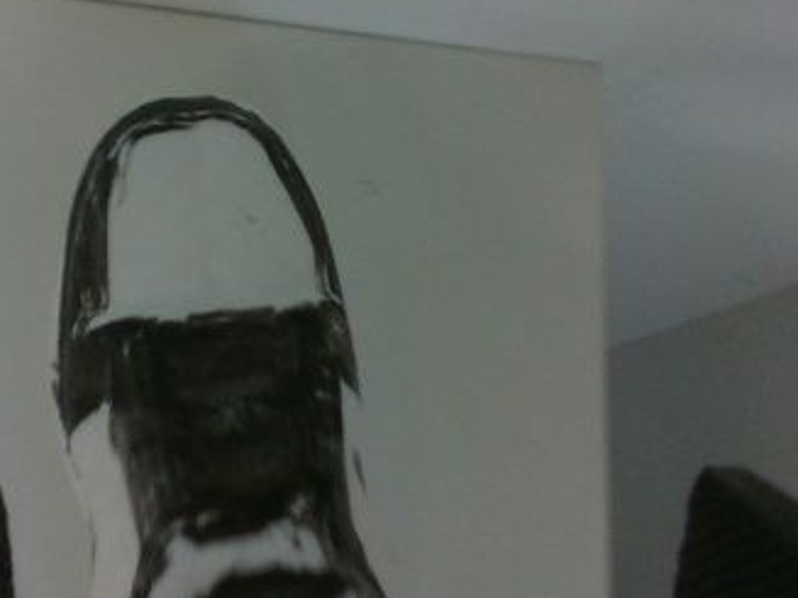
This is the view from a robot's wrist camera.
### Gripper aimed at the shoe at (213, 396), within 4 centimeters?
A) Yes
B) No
A)

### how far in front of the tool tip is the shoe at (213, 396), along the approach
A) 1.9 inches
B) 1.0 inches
A)

